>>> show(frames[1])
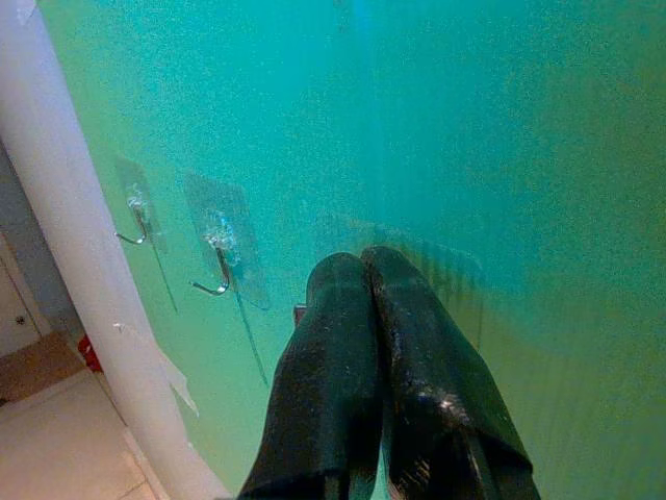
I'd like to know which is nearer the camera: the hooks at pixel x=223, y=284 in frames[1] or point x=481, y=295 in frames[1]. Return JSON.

{"estimate": "point x=481, y=295 in frames[1]"}

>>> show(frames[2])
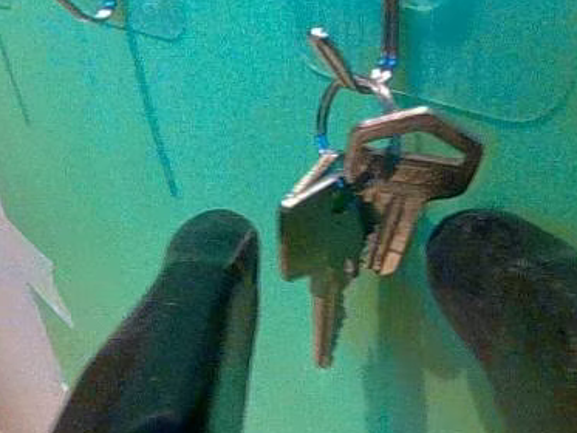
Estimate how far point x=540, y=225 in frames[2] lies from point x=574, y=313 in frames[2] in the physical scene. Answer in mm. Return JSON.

{"estimate_mm": 21}

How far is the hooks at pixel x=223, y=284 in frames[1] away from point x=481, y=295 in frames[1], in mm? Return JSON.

{"estimate_mm": 128}

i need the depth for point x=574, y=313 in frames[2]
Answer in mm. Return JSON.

{"estimate_mm": 72}

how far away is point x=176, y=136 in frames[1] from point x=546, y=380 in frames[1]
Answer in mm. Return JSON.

{"estimate_mm": 156}

